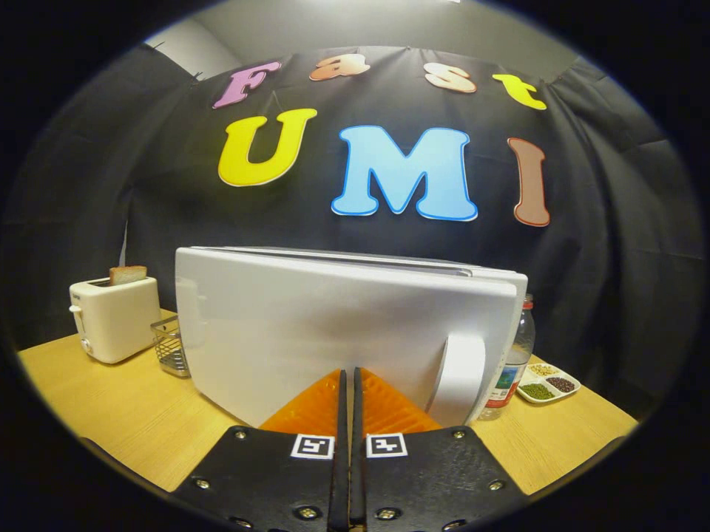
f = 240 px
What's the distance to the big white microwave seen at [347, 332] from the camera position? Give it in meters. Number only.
0.139
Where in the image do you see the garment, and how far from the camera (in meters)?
can't see any garment
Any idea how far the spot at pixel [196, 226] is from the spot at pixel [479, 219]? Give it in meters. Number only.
0.767
